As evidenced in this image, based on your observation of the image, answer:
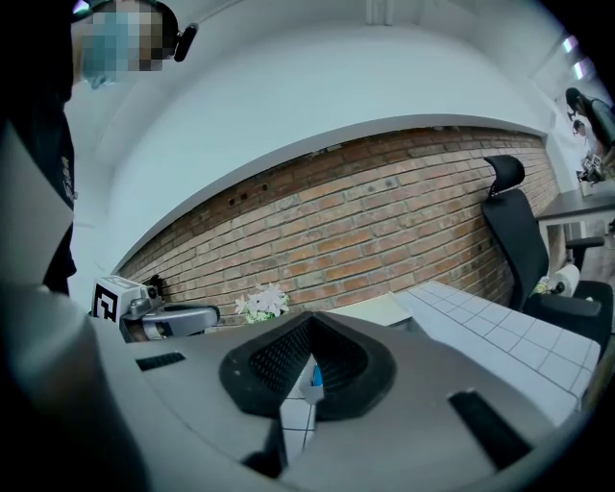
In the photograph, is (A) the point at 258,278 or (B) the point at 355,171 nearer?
(B) the point at 355,171

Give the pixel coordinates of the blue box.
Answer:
(314,376)

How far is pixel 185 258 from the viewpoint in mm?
747

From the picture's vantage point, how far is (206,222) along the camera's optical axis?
0.720m

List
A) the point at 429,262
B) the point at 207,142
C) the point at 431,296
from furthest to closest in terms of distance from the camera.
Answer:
the point at 207,142 > the point at 429,262 > the point at 431,296

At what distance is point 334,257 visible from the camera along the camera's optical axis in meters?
0.592

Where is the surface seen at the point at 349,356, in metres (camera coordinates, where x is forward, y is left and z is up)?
(0.061, -0.019, -0.056)

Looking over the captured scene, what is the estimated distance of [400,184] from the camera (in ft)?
1.806

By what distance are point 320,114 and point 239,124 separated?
0.384 metres

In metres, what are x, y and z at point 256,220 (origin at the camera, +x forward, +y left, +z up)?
(0.661, 0.256, 0.108)

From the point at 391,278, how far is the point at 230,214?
0.817m

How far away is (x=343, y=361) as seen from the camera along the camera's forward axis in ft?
0.209

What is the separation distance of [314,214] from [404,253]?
411 millimetres

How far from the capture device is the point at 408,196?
543 millimetres

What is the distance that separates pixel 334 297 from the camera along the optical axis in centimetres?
58.7

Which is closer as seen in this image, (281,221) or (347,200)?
(347,200)

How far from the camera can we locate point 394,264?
549 mm

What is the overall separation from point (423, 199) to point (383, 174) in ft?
0.681
